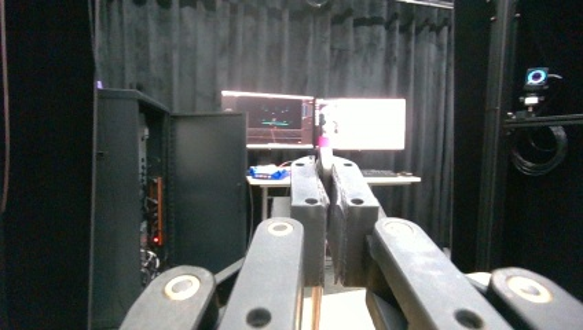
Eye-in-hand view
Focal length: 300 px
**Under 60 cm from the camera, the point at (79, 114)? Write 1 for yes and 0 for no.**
0

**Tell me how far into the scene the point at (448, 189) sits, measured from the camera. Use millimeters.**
2576 mm

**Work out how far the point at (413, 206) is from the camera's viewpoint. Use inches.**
97.8 in

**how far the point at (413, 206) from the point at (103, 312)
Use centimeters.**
221.2 cm

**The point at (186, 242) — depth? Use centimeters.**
185.8 cm

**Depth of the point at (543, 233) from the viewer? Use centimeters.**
134.8 cm

